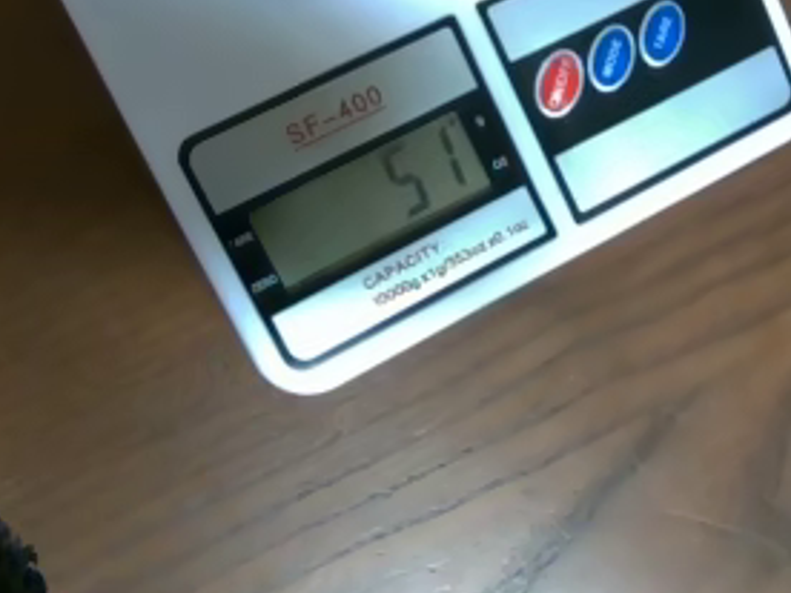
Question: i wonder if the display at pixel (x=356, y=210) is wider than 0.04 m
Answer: no

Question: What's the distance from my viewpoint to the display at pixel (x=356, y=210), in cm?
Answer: 20.4 cm

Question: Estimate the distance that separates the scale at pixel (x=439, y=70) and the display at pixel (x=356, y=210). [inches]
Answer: 1.4 in

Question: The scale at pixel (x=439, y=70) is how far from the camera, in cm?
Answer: 20.7 cm

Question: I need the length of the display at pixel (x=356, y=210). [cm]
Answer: 5.1 cm

